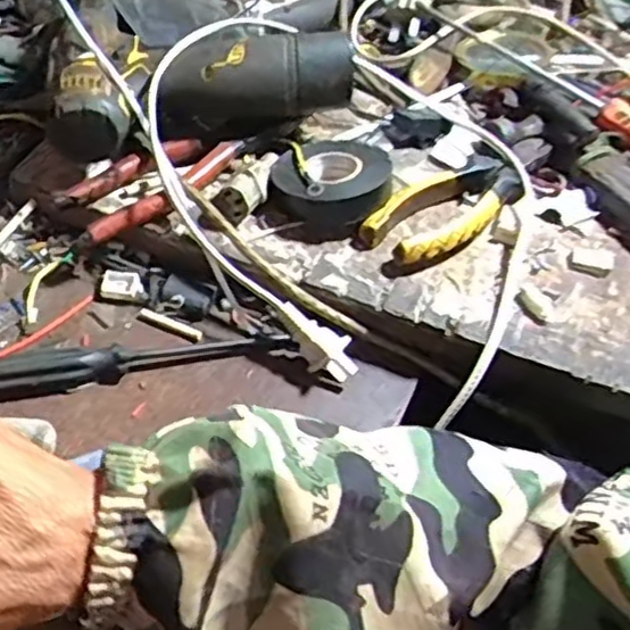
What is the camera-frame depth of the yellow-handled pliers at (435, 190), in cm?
49.4
